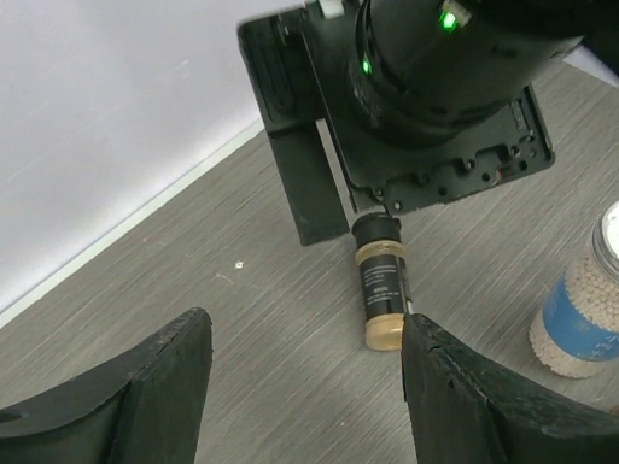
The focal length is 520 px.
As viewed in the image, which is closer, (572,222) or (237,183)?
(572,222)

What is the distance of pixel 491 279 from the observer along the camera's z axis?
423 millimetres

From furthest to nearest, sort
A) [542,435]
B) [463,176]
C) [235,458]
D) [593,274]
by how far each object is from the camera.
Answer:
[235,458]
[593,274]
[463,176]
[542,435]

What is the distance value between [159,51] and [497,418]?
1.429 feet

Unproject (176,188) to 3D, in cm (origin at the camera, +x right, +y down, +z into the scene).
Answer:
(-12.9, -4.2, 51.1)

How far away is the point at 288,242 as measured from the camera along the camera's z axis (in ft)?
1.522

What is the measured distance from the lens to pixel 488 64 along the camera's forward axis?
13.3 centimetres

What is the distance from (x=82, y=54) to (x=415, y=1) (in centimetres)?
33.8

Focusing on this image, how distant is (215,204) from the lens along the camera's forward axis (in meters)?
0.495

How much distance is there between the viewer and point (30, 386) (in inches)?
16.43

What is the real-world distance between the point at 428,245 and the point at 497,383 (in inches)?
14.41

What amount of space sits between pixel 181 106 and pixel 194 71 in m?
0.034

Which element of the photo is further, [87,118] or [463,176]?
[87,118]

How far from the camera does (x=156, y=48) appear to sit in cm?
43.6

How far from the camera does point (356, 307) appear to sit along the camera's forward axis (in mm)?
422

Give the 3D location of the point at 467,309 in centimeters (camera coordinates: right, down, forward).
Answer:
(12.6, 6.2, 41.2)

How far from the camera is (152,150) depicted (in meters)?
0.494

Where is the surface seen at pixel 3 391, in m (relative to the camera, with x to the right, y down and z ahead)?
(-0.250, 0.130, 0.418)

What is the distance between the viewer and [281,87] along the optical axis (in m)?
0.228

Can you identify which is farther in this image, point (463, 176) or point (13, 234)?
point (13, 234)

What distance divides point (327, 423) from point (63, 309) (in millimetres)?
252

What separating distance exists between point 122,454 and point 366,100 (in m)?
0.148

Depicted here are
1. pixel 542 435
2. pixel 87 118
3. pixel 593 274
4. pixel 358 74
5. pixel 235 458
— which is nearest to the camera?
pixel 542 435
